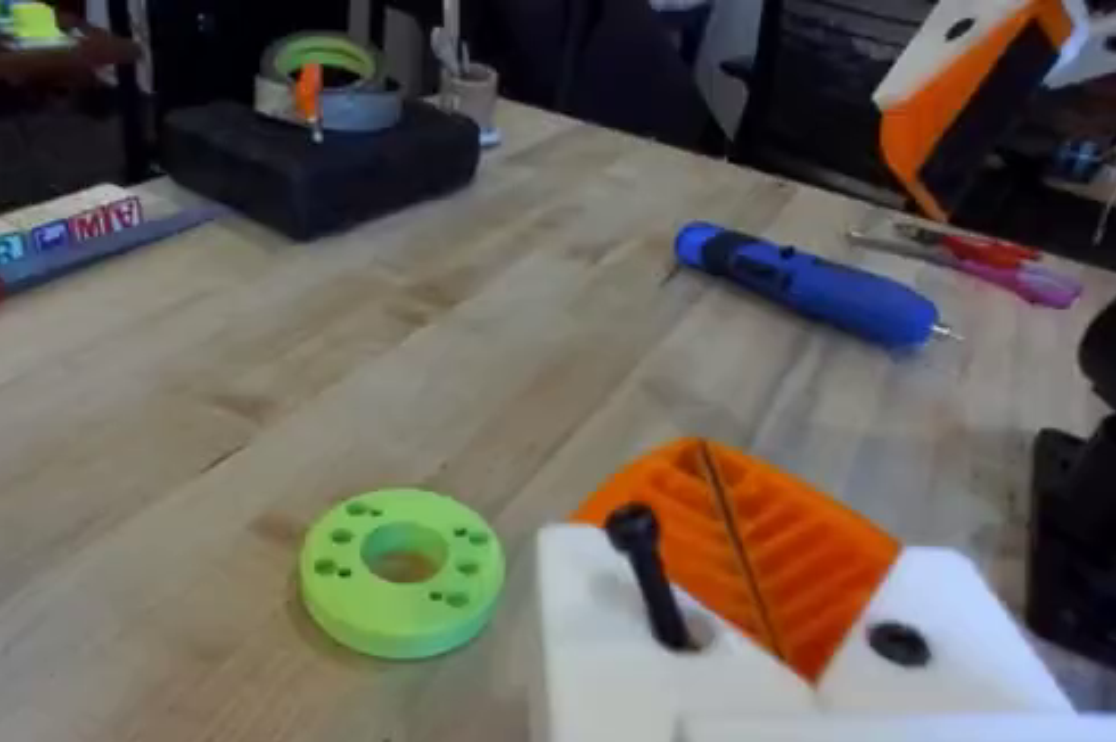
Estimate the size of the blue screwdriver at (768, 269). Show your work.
Real size ≈ 20.8 cm
Edge pixels: (677, 236), (933, 330)
Size in the image = √((933 - 677)² + (330 - 236)²) = 273 px
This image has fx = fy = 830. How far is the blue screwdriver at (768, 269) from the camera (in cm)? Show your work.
Distance from the camera = focal length · real size / size in the image = 830 · 20.8 / 273 = 63.2 cm
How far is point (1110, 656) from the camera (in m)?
0.39
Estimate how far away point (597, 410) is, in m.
0.51
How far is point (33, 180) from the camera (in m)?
2.79
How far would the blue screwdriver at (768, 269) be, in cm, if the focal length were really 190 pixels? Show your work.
Distance from the camera = focal length · real size / size in the image = 190 · 20.8 / 273 = 14.5 cm
